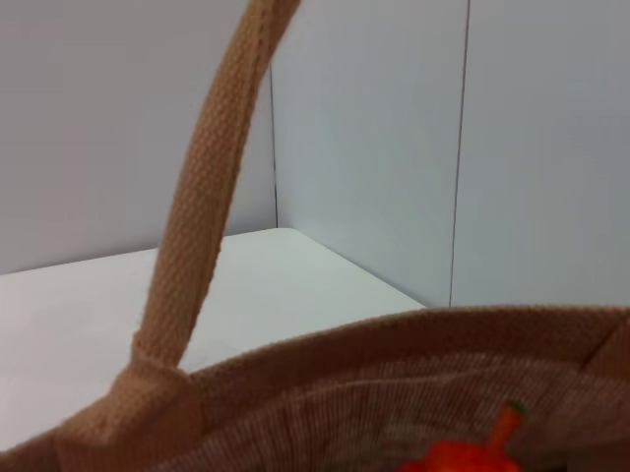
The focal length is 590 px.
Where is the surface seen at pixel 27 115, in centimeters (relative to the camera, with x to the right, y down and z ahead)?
(-35.6, -14.8, 72.8)

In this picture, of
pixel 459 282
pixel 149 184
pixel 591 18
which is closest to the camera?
pixel 591 18

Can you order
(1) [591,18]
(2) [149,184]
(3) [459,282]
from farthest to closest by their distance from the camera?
1. (2) [149,184]
2. (3) [459,282]
3. (1) [591,18]

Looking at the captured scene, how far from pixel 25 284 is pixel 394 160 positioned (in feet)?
1.536

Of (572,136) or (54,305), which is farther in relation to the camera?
(54,305)

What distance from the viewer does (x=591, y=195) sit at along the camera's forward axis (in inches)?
17.12

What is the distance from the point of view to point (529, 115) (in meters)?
0.471

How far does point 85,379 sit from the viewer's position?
1.709 feet

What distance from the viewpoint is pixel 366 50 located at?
654 millimetres

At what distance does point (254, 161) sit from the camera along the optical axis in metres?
0.898

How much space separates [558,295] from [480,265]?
8.8 cm

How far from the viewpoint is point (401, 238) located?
66.3 centimetres

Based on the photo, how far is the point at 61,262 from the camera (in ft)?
2.632

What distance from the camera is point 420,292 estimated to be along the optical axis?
2.136 feet

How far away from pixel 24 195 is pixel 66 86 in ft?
0.481

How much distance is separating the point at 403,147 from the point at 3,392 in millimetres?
436

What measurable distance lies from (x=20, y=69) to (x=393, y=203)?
1.527 feet

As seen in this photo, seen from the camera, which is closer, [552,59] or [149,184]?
[552,59]

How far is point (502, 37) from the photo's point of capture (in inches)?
18.84

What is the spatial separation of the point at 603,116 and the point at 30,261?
690mm

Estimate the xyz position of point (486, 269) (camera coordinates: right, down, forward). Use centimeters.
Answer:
(15.2, 3.0, 55.0)

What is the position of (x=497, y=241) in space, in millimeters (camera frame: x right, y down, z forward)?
(156, 4, 530)
